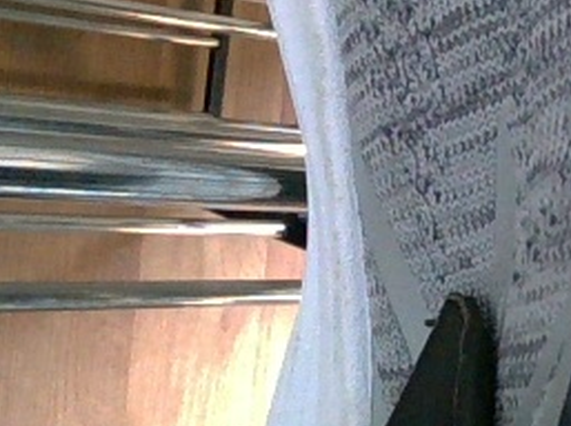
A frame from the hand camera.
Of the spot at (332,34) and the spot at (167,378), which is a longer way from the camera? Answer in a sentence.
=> The spot at (167,378) is the more distant one.
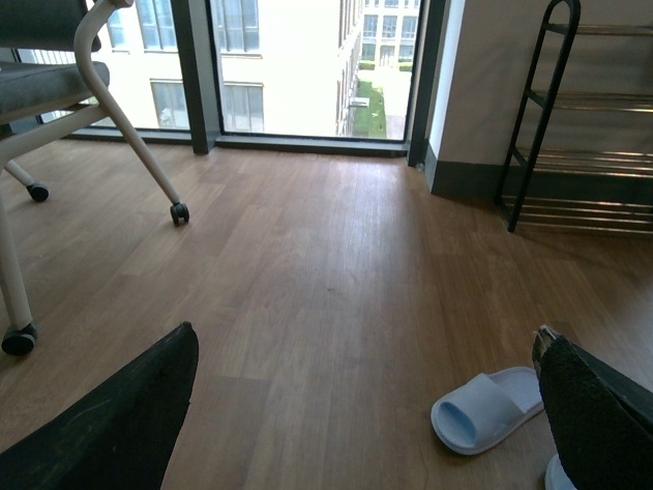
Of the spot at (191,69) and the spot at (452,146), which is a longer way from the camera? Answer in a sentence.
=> The spot at (191,69) is the more distant one.
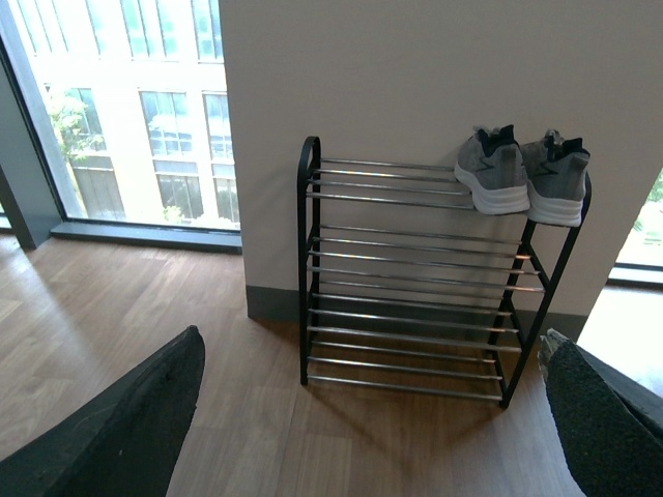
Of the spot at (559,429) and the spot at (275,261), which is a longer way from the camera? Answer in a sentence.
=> The spot at (275,261) is the more distant one.
